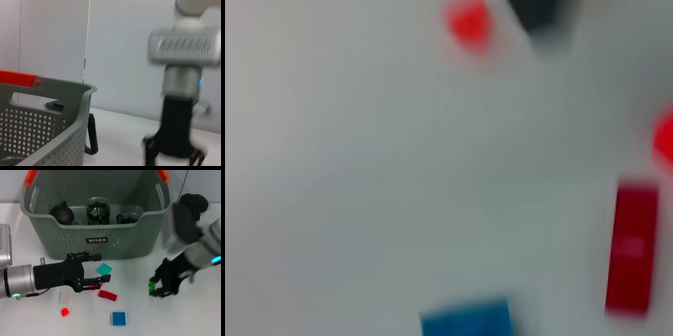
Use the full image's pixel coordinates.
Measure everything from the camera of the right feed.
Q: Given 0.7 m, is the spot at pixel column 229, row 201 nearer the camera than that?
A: Yes.
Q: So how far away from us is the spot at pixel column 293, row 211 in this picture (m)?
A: Approx. 0.296 m.
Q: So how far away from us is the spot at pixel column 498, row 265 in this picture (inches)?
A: Approx. 10.8 in.
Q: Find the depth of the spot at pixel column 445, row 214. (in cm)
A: Approx. 28.5 cm.
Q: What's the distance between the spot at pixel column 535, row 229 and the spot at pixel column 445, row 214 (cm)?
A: Approx. 3.4 cm.
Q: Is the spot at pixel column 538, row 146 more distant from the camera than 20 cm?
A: Yes.
